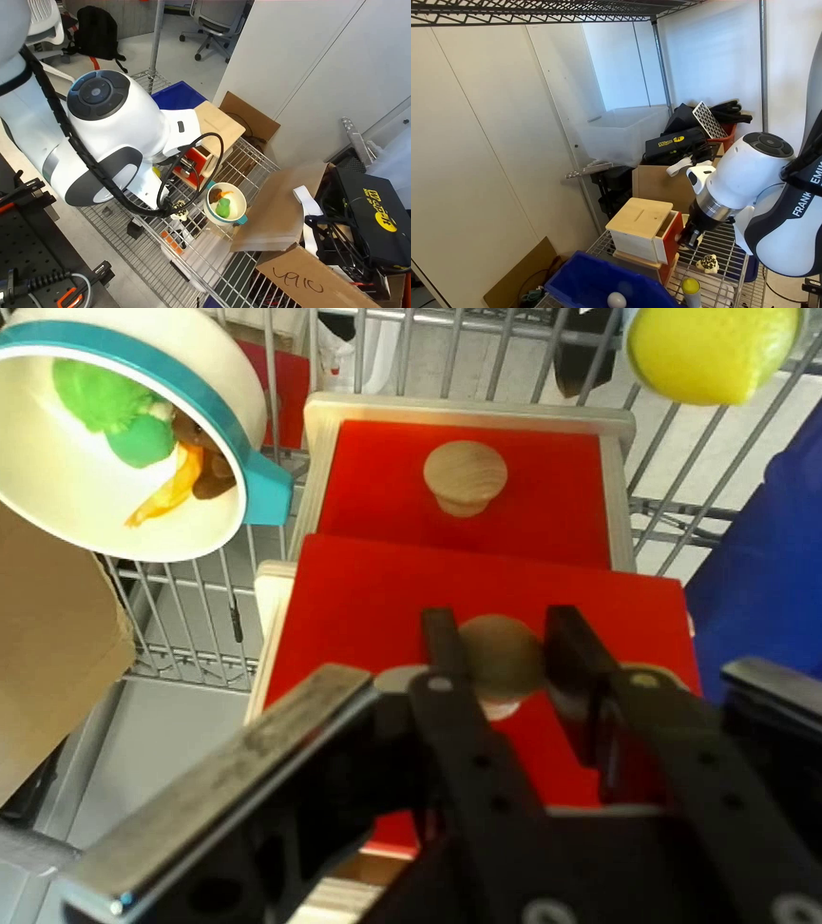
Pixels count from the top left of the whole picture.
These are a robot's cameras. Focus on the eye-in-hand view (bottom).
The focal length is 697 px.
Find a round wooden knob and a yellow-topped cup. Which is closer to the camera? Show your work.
Round wooden knob: pixel (500, 662), depth ≈ 16.2 cm
Yellow-topped cup: pixel (714, 331), depth ≈ 18.7 cm
Depths: 16.2 < 18.7
Closer: round wooden knob
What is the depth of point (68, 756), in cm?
104.0
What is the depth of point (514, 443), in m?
0.31
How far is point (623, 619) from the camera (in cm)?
19.6
